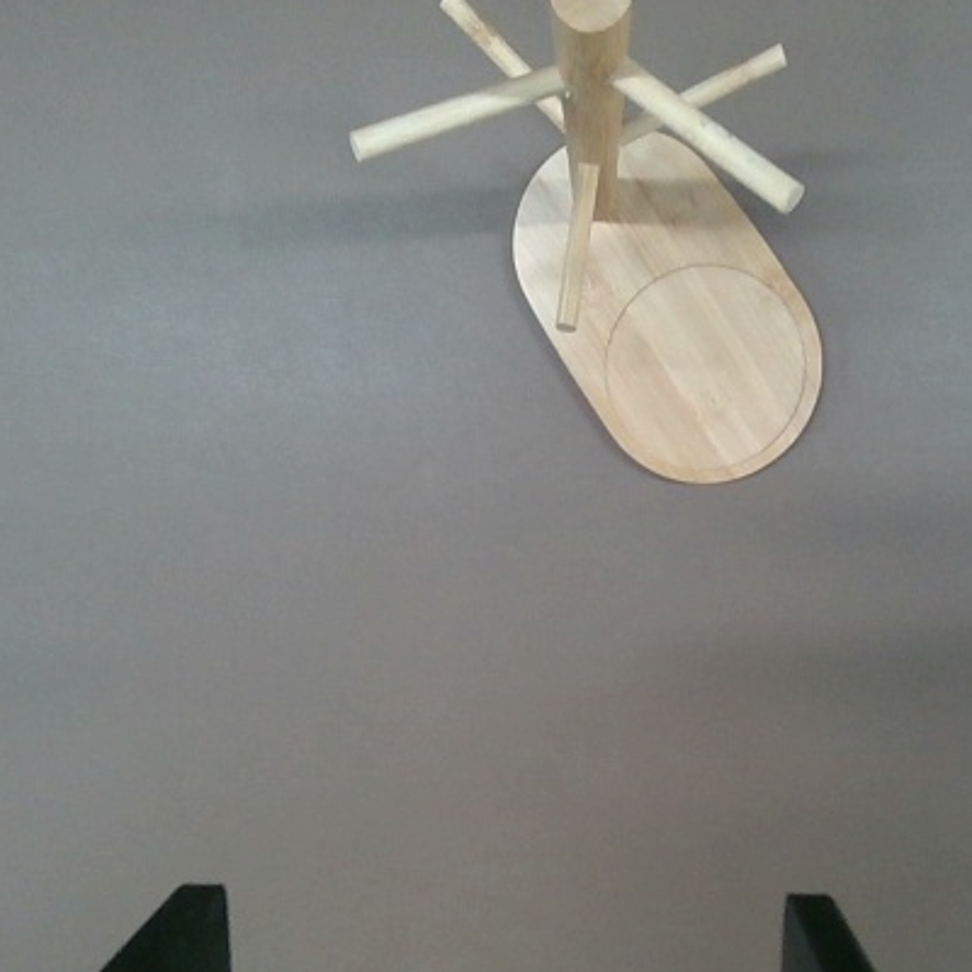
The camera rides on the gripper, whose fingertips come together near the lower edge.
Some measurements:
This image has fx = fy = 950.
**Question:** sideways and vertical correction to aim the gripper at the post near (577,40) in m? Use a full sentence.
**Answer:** Before approaching the post near (577,40), the arm must first move 0.013 m to the right and 0.217 m up.

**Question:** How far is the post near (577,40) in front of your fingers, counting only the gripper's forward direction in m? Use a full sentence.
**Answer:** Measured along the approach axis, the fingertips are short of the post near (577,40) by 0.136 m.

